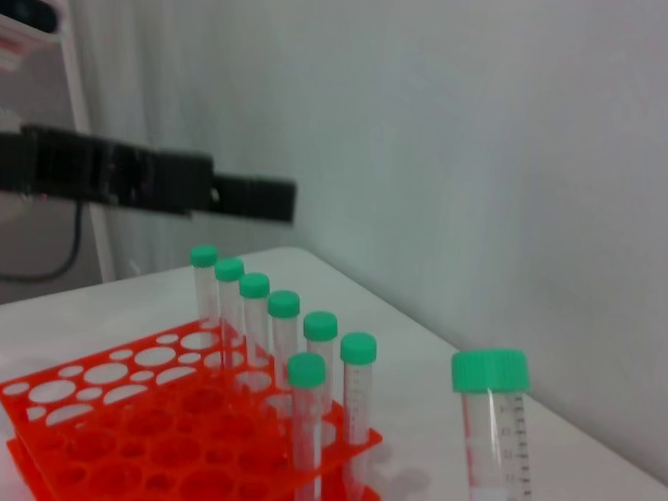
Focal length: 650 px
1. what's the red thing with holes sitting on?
table
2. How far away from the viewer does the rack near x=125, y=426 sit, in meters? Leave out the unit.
0.399
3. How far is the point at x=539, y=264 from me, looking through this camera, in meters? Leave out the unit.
0.489
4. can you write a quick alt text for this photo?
clear plastic tubes with green lids stand in and around a red rack on a white table.
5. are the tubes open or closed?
they're closed, each with its lid on.
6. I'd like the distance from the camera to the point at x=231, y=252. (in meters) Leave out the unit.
0.958
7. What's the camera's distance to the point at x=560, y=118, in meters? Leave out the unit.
0.448
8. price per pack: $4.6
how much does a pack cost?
a pack costs $4.6.
